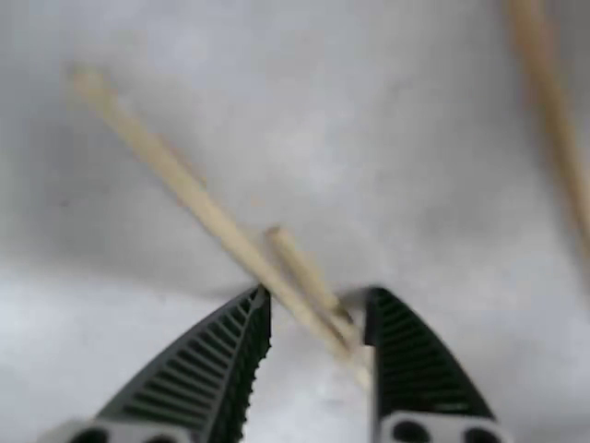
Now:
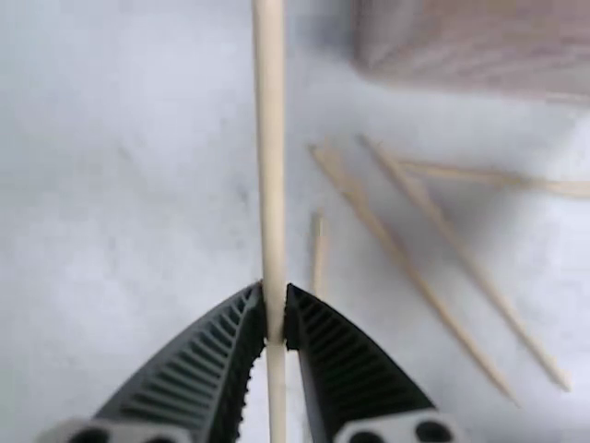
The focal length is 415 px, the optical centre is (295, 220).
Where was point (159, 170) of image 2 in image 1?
out of view
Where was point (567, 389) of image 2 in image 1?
out of view
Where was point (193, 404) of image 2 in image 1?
on the gripper
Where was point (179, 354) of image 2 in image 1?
on the gripper
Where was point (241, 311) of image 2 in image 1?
on the gripper
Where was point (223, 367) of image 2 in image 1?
on the gripper
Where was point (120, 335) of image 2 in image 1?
out of view
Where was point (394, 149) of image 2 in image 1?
out of view
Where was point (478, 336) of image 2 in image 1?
out of view
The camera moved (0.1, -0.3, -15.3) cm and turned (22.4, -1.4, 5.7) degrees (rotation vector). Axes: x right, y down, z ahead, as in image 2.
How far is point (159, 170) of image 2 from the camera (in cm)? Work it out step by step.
Same point in image 1: out of view, so can't triangulate
Depth ≈ 22.1 cm
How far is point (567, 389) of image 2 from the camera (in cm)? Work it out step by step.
Same point in image 1: out of view, so can't triangulate
Depth ≈ 25.2 cm
